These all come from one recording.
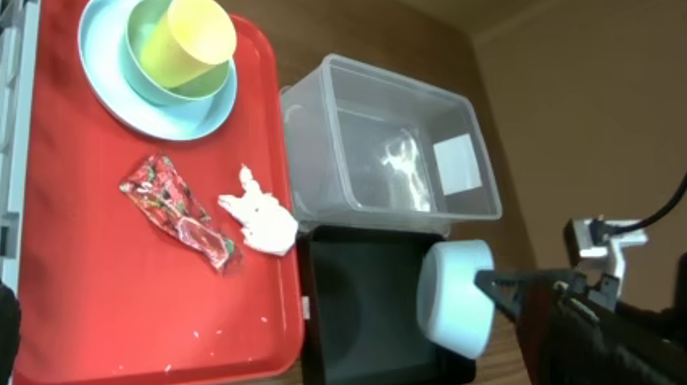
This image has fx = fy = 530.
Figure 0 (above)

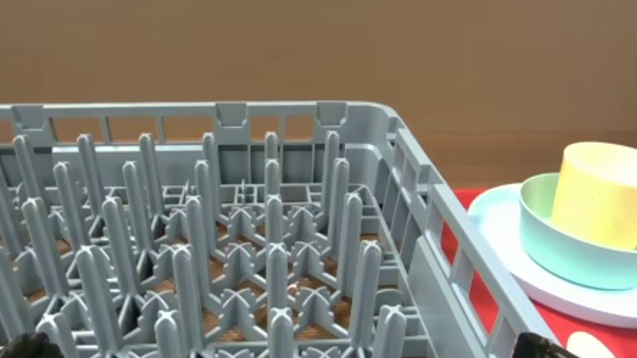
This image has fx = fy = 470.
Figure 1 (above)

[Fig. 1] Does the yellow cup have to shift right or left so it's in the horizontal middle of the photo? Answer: left
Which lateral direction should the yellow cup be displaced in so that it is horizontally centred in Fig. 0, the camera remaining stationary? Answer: right
